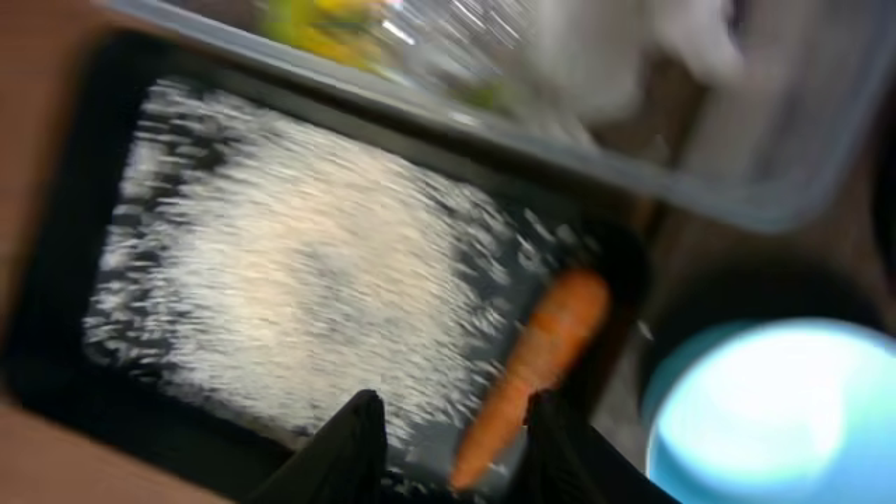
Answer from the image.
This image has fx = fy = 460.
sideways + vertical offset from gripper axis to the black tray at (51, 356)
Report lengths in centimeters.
21.4 to the left and 8.4 down
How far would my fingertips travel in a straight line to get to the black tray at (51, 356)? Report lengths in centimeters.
25.9
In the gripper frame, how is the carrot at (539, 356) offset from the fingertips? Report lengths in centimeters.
4.1 to the right, 6.2 down and 9.6 forward
